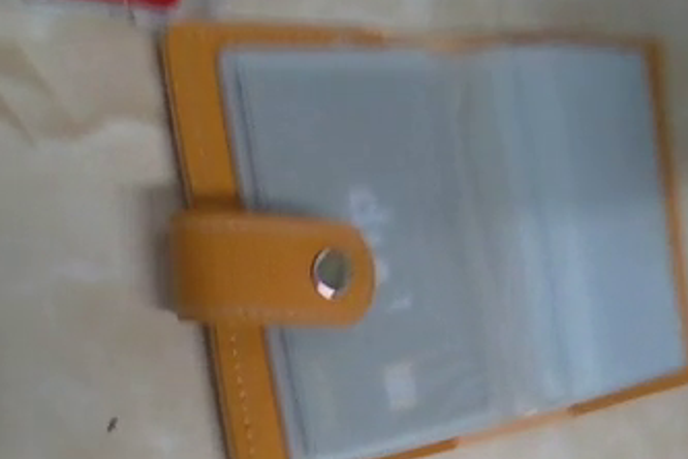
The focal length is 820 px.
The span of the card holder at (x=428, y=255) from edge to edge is 0.100 metres.
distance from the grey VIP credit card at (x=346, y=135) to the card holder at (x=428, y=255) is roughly 0.034 metres
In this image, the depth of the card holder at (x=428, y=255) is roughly 0.194 metres.
